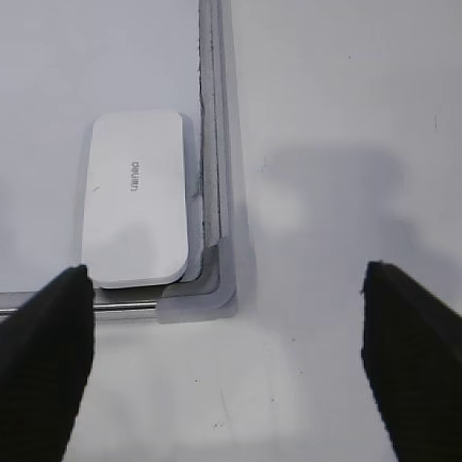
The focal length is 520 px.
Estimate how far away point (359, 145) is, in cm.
39.3
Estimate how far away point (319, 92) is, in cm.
42.6
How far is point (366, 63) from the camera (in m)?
0.447
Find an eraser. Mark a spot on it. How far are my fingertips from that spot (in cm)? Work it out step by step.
Where the fingertips would meet: pixel (226, 296), depth ~ 12.1 cm
Eraser: pixel (136, 198), depth ~ 32.7 cm
Ahead = object depth - fingertip depth = 32.7 - 12.1 = 20.6 cm
Right of the fingertips ~ -5.8 cm
Down from the fingertips ~ -1.8 cm
Distance = sqrt(ahead**2 + right**2 + down**2) = sqrt(20.6**2 + (-5.8)**2 + (-1.8)**2) = 21.5 cm
